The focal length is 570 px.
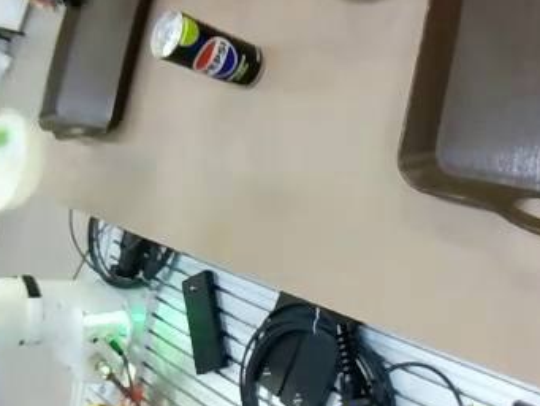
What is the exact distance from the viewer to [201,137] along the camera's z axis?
678 mm

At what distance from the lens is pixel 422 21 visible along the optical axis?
484 mm

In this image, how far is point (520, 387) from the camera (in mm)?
506

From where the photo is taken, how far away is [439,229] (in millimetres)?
449

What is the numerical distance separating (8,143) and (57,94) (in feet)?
1.14

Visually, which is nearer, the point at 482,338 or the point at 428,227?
the point at 482,338

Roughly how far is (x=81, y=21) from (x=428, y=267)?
774 mm

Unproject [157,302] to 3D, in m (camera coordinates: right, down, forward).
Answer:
(-0.190, 0.164, 0.943)

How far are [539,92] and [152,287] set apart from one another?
2.365 ft

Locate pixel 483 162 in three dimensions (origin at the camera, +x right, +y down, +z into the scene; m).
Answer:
(0.165, -0.034, 0.426)

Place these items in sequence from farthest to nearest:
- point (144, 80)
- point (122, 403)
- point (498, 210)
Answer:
point (122, 403) > point (144, 80) > point (498, 210)

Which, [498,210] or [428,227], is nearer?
[498,210]

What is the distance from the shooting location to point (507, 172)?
16.17 inches

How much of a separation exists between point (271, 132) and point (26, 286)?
0.53 metres

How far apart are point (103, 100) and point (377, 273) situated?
0.54m

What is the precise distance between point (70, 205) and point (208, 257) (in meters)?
0.37

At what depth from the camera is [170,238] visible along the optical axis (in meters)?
0.70

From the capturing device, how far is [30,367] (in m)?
3.12

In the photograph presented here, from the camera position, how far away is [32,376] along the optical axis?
3.10 metres

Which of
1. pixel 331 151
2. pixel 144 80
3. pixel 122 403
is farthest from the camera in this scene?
pixel 122 403

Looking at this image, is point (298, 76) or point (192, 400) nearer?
point (298, 76)

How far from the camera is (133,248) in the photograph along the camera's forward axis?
3.120ft

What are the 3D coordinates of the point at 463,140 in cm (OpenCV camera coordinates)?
(15.3, -5.2, 44.1)
